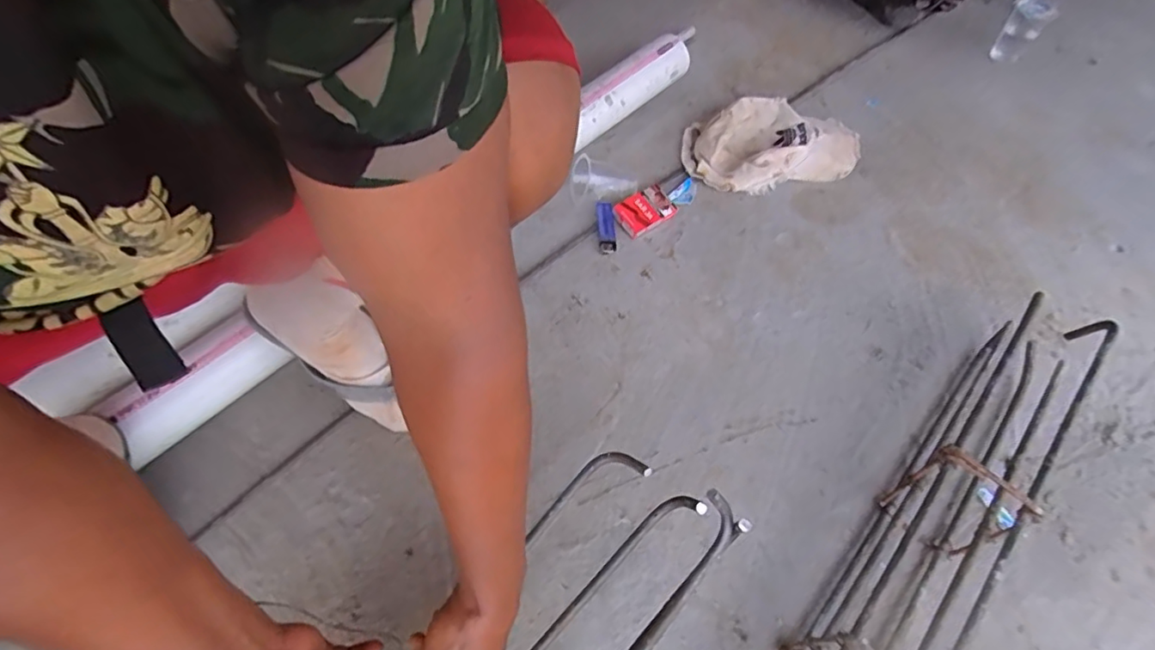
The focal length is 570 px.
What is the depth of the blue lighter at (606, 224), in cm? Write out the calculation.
Edges: (604, 201), (607, 254)
Physical size ≈ 7.5 cm
Apparent size = √((607 - 604)² + (254 - 201)²) = 53 px
Depth = focal length × physical size / apparent size = 570 × 7.5 / 53 = 80.7 cm
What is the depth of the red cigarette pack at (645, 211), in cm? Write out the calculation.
Edges: (619, 225), (666, 196)
Physical size ≈ 8.0 cm
Apparent size = √((666 - 619)² + (225 - 196)²) = 55 px
Depth = focal length × physical size / apparent size = 570 × 8.0 / 55 = 82.9 cm
